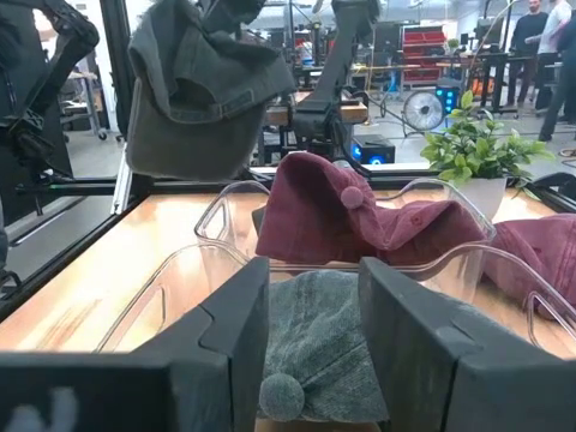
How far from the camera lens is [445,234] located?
0.30 m

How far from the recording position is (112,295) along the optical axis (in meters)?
0.45

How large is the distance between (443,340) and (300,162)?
263mm

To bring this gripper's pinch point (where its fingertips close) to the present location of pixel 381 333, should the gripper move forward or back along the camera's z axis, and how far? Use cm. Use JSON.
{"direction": "back", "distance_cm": 2.1}

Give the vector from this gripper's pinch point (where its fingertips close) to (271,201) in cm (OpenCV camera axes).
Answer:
(-2.1, -3.1, 22.2)

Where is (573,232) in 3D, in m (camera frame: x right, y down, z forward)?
(0.302, 0.017, 0.419)

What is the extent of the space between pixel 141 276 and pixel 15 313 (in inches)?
5.44

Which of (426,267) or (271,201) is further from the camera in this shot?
(271,201)

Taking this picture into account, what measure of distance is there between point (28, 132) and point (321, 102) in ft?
1.98

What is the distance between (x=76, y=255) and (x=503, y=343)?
1.977 ft

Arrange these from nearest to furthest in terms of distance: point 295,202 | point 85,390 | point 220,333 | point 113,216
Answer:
point 85,390, point 220,333, point 295,202, point 113,216

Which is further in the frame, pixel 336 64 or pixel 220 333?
pixel 336 64

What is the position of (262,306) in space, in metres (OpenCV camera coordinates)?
(-0.006, 0.020, 0.085)

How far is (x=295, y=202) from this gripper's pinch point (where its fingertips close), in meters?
0.22

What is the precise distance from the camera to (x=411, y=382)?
74 mm

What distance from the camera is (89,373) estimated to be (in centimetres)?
3.3

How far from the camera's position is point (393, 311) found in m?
0.08

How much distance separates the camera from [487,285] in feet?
1.44

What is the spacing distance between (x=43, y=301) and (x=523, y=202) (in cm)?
73.3

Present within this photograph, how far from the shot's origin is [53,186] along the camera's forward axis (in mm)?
843

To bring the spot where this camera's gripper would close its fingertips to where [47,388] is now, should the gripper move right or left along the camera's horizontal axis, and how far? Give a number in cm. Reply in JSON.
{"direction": "left", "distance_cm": 2.8}

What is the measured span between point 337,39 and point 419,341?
0.79 meters

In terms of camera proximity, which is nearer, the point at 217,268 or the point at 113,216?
the point at 217,268

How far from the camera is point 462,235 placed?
0.30 metres

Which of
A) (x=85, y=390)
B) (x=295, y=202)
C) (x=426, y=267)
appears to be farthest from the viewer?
(x=295, y=202)

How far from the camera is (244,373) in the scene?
69 millimetres

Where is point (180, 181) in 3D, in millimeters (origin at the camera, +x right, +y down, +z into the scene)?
(-228, -73, 820)
